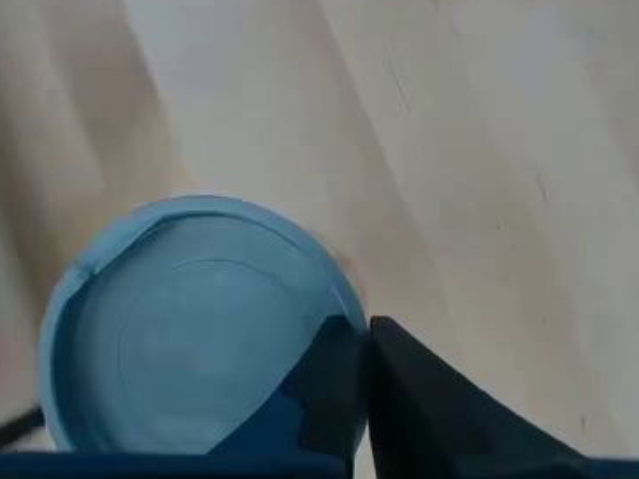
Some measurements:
I want to know how far the grey-topped can at pixel (197, 348) is from the camera. Measure in mm. Tell me briefly.
Answer: Close to 115 millimeters.
What depth would a depth sensor at the camera report for the point at (332, 253) in mm? Answer in a sentence.
Answer: It's 274 millimeters away.
I need the actual distance from the grey-topped can at pixel (197, 348) to the point at (153, 57), not the on-screen one. Measure in mm. Tell me briefly.
Answer: 216 millimeters
Give me the range from the camera to the point at (204, 258). Measure in mm. Tell me briefly.
Answer: Roughly 114 millimeters.
Compute the depth of the point at (176, 409) in camera coordinates. Measure in mm. Answer in a sentence.
Answer: The point at (176, 409) sits about 116 millimeters away.
